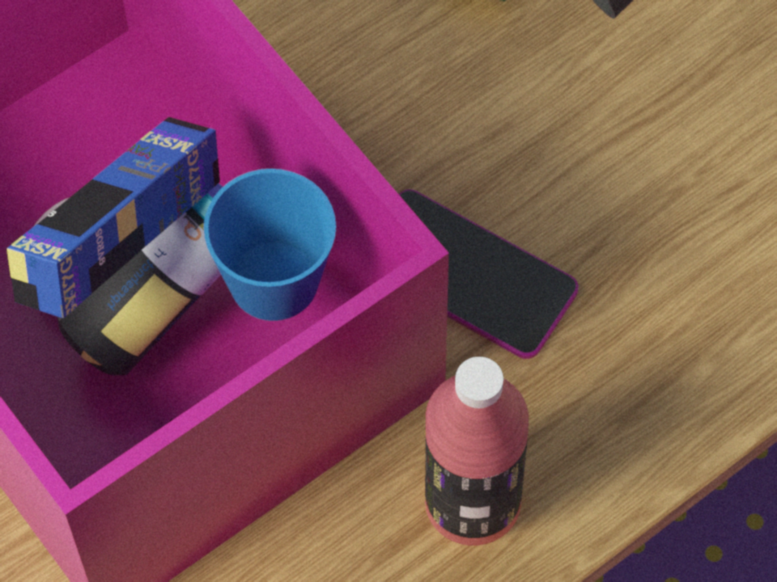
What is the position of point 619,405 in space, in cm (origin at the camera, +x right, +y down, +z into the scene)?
(16.7, 8.3, 188.1)

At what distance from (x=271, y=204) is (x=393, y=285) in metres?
0.150

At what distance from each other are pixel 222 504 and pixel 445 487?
15.5 cm

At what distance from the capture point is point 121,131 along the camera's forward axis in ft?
6.495

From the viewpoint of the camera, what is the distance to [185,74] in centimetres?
194.9

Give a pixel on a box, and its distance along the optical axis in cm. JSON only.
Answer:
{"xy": [113, 217], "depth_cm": 169.5}

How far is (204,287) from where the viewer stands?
182.6 centimetres

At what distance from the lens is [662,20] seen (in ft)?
6.631

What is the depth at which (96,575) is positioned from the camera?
68.04 inches

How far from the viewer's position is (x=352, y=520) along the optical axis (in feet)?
6.050

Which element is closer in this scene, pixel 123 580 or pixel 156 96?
pixel 123 580

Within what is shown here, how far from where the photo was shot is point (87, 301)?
1.822 meters

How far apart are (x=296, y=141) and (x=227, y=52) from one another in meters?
0.082

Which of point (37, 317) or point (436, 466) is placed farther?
point (37, 317)

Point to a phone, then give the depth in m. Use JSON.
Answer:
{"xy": [496, 281], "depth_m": 1.916}

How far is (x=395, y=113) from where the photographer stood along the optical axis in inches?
78.26

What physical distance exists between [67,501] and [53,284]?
14.3cm

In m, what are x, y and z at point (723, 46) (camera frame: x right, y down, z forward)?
(0.259, -0.189, 2.011)

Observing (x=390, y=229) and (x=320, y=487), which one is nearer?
(x=390, y=229)
